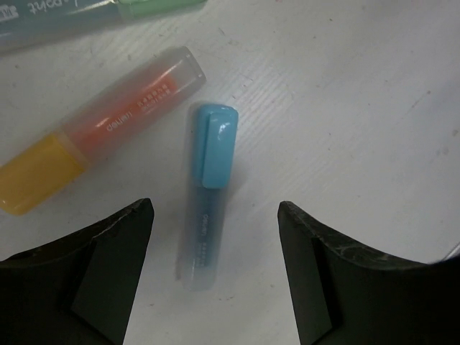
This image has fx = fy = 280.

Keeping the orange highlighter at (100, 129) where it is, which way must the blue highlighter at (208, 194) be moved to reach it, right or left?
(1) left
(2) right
1
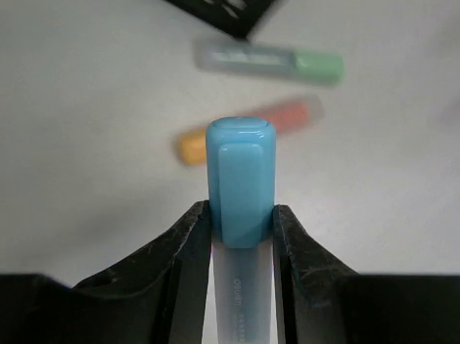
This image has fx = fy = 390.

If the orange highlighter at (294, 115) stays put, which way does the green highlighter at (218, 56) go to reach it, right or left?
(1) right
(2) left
1
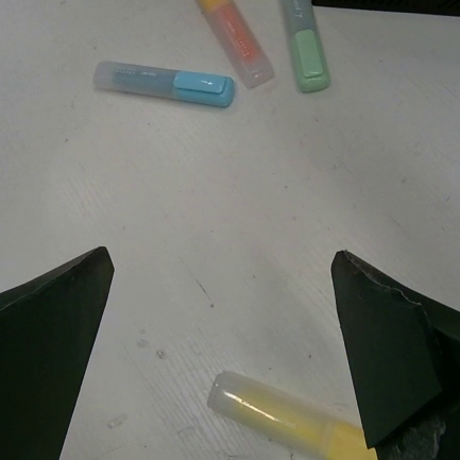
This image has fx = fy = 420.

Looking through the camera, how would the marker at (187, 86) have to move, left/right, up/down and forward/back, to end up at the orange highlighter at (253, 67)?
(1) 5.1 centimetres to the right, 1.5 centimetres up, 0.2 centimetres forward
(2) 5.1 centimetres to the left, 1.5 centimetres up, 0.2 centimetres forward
1
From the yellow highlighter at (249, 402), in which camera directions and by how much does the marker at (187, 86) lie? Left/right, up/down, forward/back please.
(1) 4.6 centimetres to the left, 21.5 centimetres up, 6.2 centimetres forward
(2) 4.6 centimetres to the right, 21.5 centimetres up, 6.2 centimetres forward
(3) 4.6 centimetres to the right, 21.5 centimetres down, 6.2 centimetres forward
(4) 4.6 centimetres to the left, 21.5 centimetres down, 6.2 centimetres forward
1
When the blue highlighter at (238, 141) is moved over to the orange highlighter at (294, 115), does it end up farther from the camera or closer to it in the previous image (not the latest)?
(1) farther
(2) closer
1
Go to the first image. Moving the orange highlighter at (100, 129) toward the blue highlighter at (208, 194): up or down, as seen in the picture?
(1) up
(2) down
2
